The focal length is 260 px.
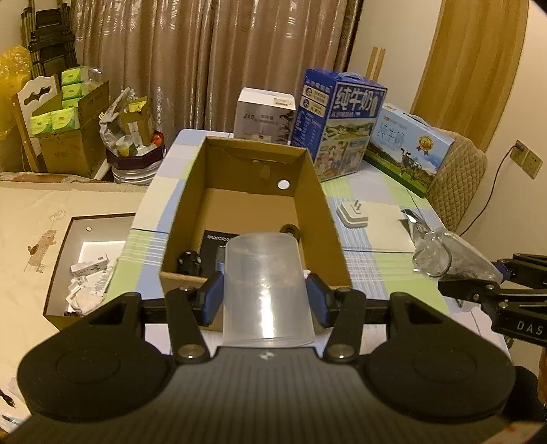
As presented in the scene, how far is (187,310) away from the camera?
0.268ft

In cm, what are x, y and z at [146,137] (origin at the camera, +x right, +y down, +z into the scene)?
(-55.9, -36.6, 105.7)

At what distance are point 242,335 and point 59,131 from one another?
3.762 ft

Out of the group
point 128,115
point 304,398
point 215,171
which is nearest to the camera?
point 304,398

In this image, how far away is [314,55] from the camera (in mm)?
1318

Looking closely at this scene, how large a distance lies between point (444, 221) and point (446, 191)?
171mm

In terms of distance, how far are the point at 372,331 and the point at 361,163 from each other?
0.59m

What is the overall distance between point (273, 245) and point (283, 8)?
158.8 cm

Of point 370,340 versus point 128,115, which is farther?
point 128,115

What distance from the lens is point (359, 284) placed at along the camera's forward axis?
43.7 centimetres

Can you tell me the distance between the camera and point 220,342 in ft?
1.02

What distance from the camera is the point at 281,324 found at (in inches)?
4.70

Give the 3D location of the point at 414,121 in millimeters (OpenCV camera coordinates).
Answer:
(455, -292, 654)

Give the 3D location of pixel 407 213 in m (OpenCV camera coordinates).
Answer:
(0.347, -0.006, 0.562)

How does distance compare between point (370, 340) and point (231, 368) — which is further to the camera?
point (370, 340)

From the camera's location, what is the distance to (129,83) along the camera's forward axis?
1.35 metres

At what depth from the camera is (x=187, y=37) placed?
48.44 inches

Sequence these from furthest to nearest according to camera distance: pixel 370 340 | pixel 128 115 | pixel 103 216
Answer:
pixel 128 115 > pixel 103 216 > pixel 370 340

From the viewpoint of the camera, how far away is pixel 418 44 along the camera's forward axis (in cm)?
64.5

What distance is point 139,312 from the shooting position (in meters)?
0.08

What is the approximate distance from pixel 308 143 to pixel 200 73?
115.2 cm

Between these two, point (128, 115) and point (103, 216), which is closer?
point (103, 216)

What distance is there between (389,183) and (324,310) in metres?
0.74
